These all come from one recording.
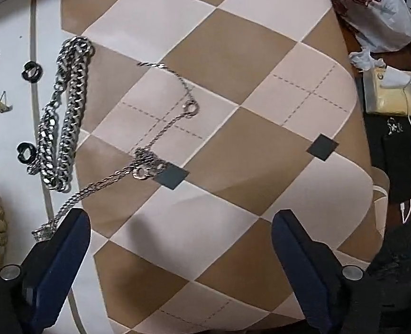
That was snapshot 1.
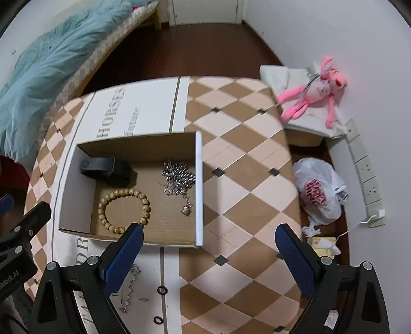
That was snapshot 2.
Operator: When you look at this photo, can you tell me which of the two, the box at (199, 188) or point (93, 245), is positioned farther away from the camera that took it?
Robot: point (93, 245)
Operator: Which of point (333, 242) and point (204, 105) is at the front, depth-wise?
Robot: point (204, 105)
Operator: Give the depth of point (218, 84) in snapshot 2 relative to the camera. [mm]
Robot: around 323 mm
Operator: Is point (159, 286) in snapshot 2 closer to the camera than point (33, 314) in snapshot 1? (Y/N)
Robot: N
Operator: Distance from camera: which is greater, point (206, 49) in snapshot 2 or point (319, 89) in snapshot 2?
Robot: point (206, 49) in snapshot 2
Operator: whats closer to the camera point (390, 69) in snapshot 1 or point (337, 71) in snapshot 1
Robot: point (337, 71) in snapshot 1
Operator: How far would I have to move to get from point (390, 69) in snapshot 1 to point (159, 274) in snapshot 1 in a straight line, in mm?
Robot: around 578 mm
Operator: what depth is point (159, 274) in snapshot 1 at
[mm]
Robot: around 157 mm
